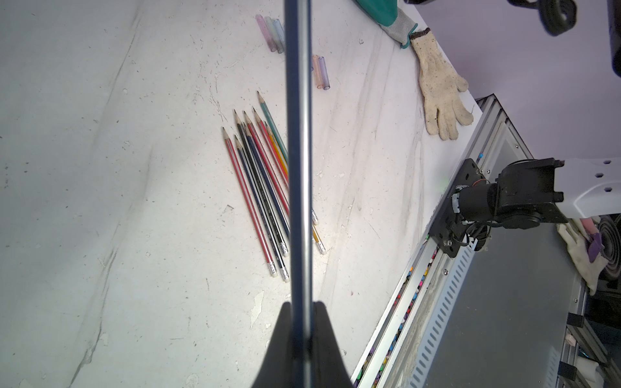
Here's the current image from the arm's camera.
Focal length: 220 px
Could you work out the distance between the surface at x=346, y=133 and the surface at x=485, y=264?
Answer: 39.7 cm
Measure the surface at x=102, y=287 to the surface at x=545, y=98, straight line.
Answer: 86.0 cm
Roughly how much farther back than the surface at x=346, y=133 is the surface at x=545, y=98?
Answer: 15.6 cm
